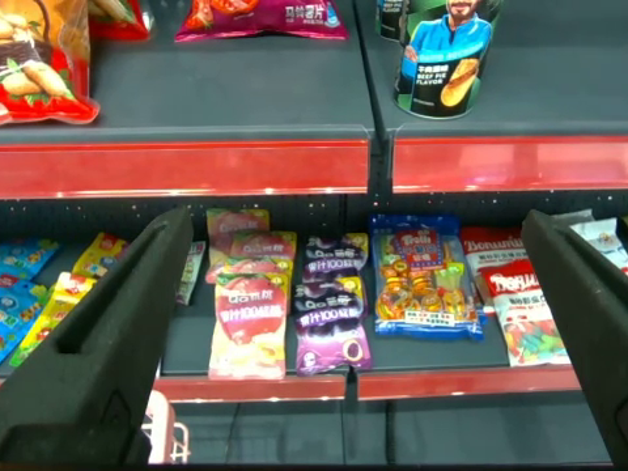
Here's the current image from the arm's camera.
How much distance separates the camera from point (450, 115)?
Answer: Maybe 33.0 centimeters.
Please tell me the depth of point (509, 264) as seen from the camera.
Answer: It's 70.0 centimeters away.
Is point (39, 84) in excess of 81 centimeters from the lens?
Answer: No
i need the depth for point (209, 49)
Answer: 42.9 centimeters, roughly.
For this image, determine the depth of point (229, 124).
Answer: Roughly 32.6 centimeters.
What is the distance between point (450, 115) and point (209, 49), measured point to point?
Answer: It comes to 24.6 centimeters.
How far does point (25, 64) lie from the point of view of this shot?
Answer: 32.7 centimeters or so.
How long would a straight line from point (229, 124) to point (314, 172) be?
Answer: About 7.2 centimeters apart.
